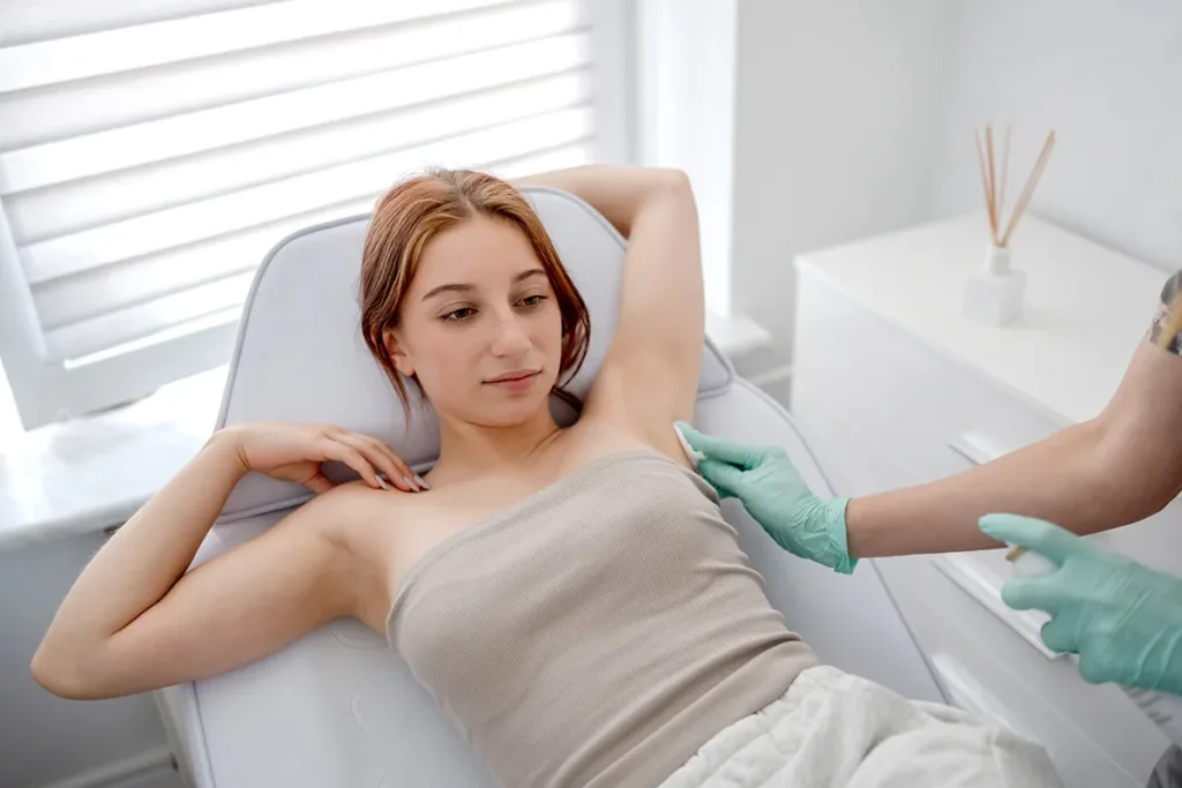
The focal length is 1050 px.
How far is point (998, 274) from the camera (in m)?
1.591
